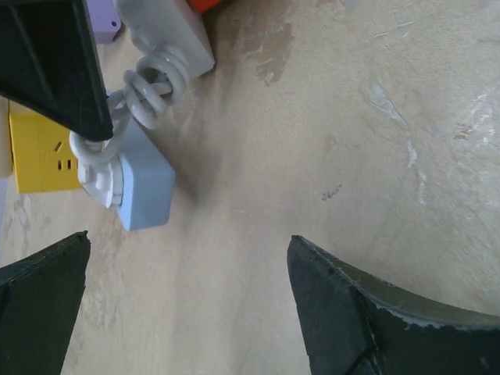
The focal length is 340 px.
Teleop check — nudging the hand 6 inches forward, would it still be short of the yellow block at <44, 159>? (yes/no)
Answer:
No
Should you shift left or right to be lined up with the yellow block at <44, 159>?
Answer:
Left
